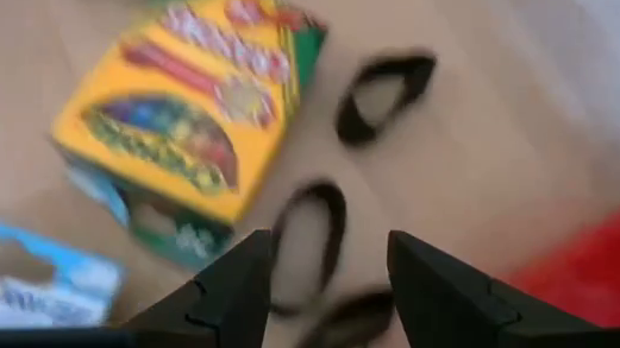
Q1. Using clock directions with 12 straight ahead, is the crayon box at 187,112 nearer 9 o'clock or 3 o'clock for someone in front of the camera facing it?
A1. 3 o'clock

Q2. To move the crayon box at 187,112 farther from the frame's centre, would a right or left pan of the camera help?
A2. right

